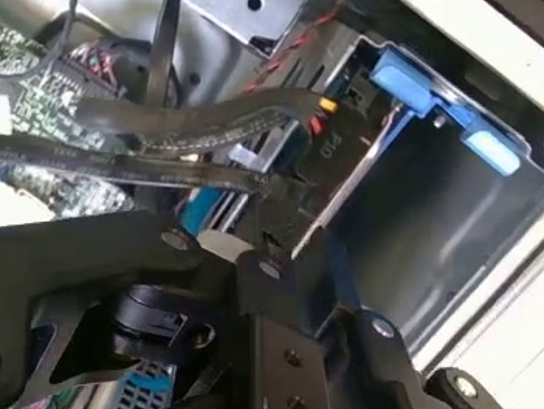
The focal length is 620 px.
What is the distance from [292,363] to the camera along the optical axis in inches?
3.62

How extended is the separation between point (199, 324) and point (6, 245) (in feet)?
0.117

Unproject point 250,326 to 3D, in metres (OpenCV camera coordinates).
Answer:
(-0.003, 0.019, 0.096)

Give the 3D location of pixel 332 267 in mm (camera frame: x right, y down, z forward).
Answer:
(13, 14, 136)

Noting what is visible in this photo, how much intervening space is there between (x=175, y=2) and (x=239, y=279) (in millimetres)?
130

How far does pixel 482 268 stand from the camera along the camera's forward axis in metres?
0.180

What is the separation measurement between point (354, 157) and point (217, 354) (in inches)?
3.64

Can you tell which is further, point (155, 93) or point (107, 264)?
point (155, 93)

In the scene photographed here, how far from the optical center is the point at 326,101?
16.8 centimetres

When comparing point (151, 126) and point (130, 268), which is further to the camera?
point (151, 126)

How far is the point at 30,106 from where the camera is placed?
1.003 ft

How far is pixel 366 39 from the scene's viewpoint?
16.4 cm

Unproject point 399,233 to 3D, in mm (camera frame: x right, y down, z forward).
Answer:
(52, 12, 251)

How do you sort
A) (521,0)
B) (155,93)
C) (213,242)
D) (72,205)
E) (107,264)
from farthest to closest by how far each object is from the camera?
(72,205) → (155,93) → (521,0) → (213,242) → (107,264)

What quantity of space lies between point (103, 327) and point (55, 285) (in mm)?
17

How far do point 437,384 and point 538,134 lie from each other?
89 mm

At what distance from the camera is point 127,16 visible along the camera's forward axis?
30.3 cm

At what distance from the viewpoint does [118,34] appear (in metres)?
0.305

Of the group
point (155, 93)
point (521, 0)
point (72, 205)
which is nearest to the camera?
point (521, 0)

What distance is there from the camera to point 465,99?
170 mm

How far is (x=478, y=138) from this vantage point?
0.544 feet

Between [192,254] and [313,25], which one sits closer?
[192,254]

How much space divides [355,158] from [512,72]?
0.159 ft
